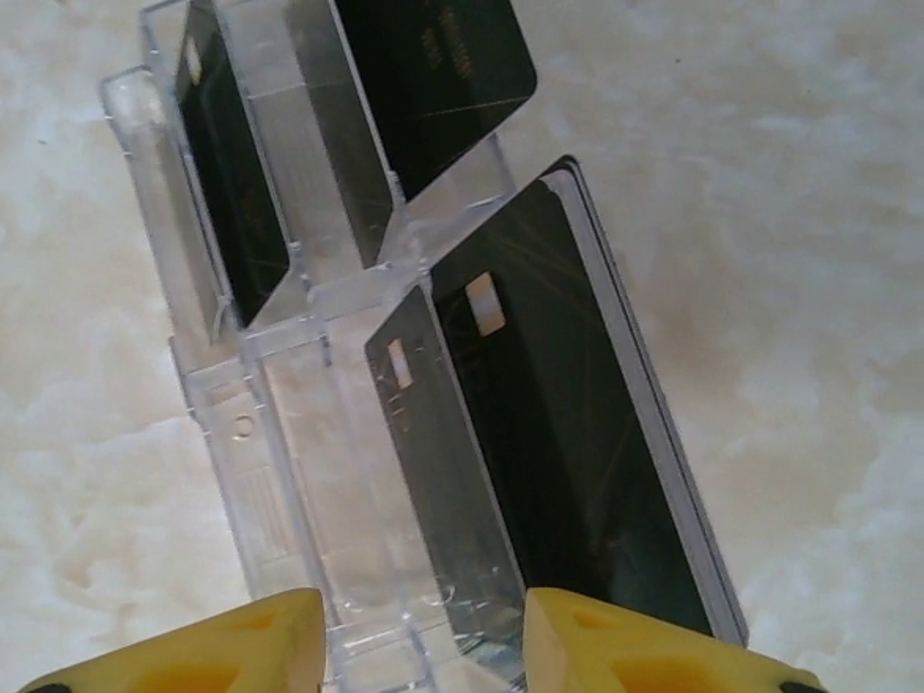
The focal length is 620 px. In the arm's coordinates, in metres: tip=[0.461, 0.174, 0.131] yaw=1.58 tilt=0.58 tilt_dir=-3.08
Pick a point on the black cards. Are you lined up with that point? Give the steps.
Black cards: at (554, 474)
Where the gripper would land: (431, 533)
Gap right in the image ≈ 0.024 m
Gap up in the image ≈ 0.021 m
Image right, in the arm's axes = (cos(yaw), sin(yaw)) = (cos(1.58), sin(1.58)) = (-0.009, 1.000)
Image up, in the arm's axes = (-sin(yaw), cos(yaw)) = (-1.000, -0.009)
Move = gap right × image right + gap up × image up = 0.024 × (-0.009, 1.000) + 0.021 × (-1.000, -0.009) = (-0.021, 0.024) m
New position = tip + move = (0.461, 0.174) + (-0.021, 0.024) = (0.440, 0.198) m
Length of the move = √((-0.021)² + 0.024²) = 0.032 m
Lined up (within 0.02 m)? 0.032 ≥ 0.02, so no
